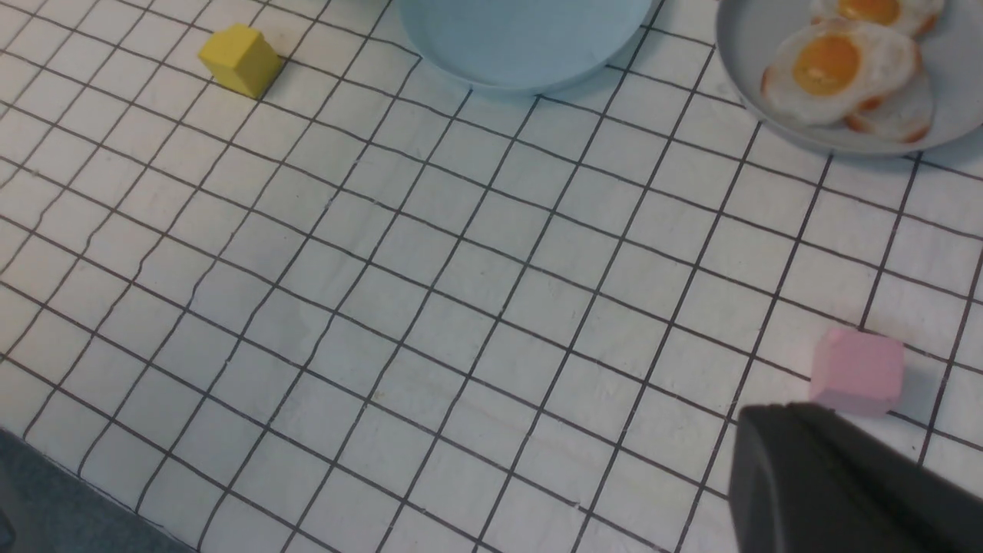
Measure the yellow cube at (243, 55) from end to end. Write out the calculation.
Real size ≈ 5.0 cm
Edge pixels: (221, 84), (261, 33)
Apparent size = √((261 − 221)² + (84 − 33)²) = 65 px
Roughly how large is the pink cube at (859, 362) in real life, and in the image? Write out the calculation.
Real size ≈ 4.3 cm
Edge pixels: (851, 412), (864, 333)
Apparent size = √((864 − 851)² + (412 − 333)²) = 80 px
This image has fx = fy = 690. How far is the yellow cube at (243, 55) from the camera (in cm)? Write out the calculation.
Depth = focal length × real size ÷ apparent size = 690 × 5.0 ÷ 65 = 53.1 cm
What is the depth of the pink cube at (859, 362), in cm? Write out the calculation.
Depth = focal length × real size ÷ apparent size = 690 × 4.3 ÷ 80 = 37.1 cm
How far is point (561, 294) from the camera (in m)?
0.433
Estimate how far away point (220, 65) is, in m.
0.498
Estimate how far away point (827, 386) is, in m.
0.354
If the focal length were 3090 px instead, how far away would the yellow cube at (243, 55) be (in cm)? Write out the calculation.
Depth = focal length × real size ÷ apparent size = 3090 × 5.0 ÷ 65 = 237.7 cm
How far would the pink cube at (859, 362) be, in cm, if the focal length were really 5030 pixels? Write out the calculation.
Depth = focal length × real size ÷ apparent size = 5030 × 4.3 ÷ 80 = 270.4 cm
